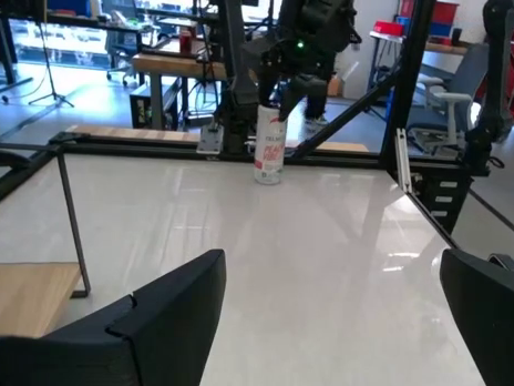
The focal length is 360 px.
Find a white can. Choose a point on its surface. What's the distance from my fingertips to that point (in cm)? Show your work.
Where the fingertips would meet: at (334, 265), depth: about 11.0 cm
White can: at (268, 141), depth: about 70.8 cm
Forward = object depth - fingertip depth = 70.8 - 11.0 = 59.8 cm
Right of the fingertips: about -7.4 cm
Down from the fingertips: about -14.0 cm
Total distance = sqrt(forward^2 + right^2 + down^2) = sqrt(59.8^2 + (-7.4)^2 + (-14.0)^2) = 61.9 cm
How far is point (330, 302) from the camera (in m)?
0.468
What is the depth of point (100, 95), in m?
3.594
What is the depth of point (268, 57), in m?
0.590
